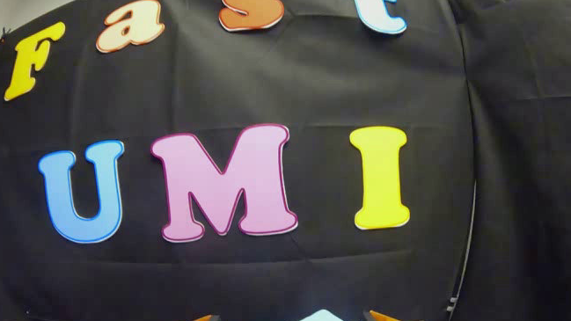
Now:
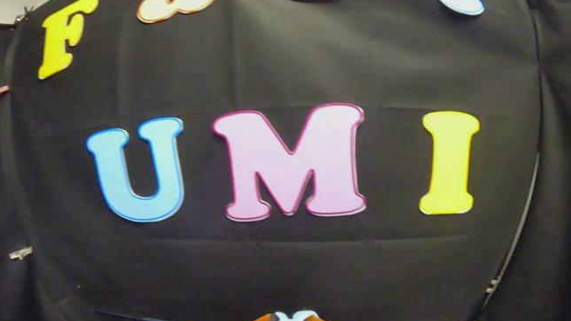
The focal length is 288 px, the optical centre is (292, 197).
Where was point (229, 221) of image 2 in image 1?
[165, 242]
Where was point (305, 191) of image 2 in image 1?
[237, 210]
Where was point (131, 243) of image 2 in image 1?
[73, 264]
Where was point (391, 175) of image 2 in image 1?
[322, 192]
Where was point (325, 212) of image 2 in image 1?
[257, 231]
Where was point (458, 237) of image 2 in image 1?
[401, 251]
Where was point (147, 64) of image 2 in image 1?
[100, 91]
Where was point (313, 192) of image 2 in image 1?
[245, 211]
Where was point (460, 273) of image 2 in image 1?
[412, 291]
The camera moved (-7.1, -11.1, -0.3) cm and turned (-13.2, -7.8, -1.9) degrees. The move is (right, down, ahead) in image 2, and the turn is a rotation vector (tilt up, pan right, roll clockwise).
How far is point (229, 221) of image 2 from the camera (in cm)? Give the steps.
Same point in image 1: (165, 242)
Lens distortion: too large to triangulate
Estimated depth ≈ 72.9 cm
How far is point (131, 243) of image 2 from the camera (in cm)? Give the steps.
Same point in image 1: (73, 264)
Lens distortion: too large to triangulate
Estimated depth ≈ 77.7 cm
